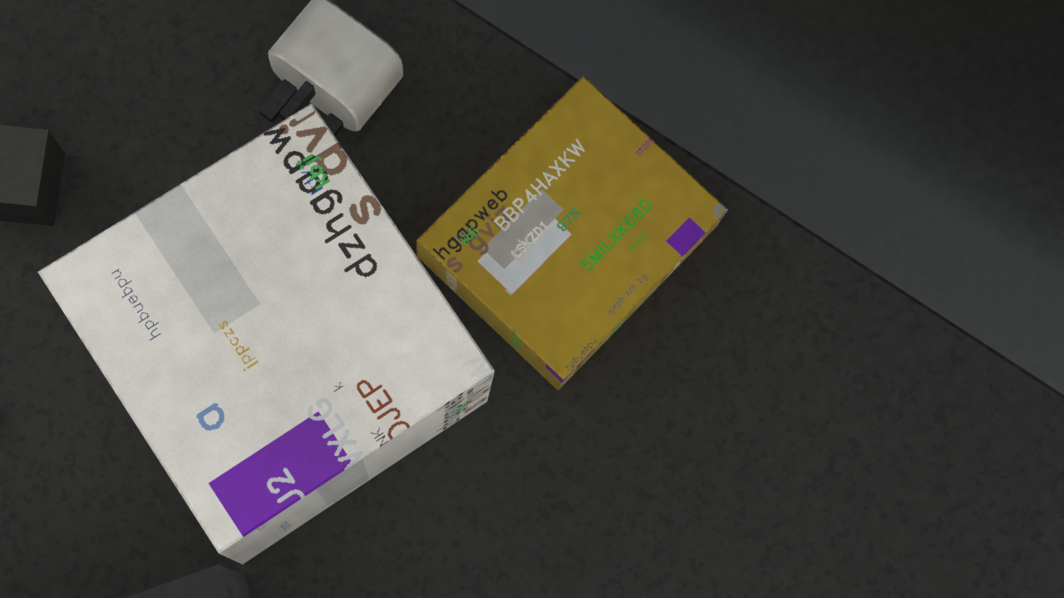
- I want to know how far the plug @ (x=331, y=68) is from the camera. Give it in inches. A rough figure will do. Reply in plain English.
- Looking through the camera, the plug @ (x=331, y=68) is about 24 in away.
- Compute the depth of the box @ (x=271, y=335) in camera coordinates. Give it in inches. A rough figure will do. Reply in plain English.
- The box @ (x=271, y=335) lies at roughly 21 in from the camera.
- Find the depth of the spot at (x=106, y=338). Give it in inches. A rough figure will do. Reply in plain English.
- The picture puts the spot at (x=106, y=338) at a depth of 21 in.
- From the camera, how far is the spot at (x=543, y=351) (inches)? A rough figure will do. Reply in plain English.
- From the viewpoint of this photo, the spot at (x=543, y=351) is 23 in away.
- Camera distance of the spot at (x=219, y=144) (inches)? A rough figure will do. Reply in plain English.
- The spot at (x=219, y=144) has a depth from the camera of 25 in.
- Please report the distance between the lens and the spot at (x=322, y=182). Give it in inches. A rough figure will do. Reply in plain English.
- The distance from the camera to the spot at (x=322, y=182) is 22 in.
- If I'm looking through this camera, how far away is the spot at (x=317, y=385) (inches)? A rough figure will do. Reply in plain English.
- The z-distance from the camera to the spot at (x=317, y=385) is 21 in.
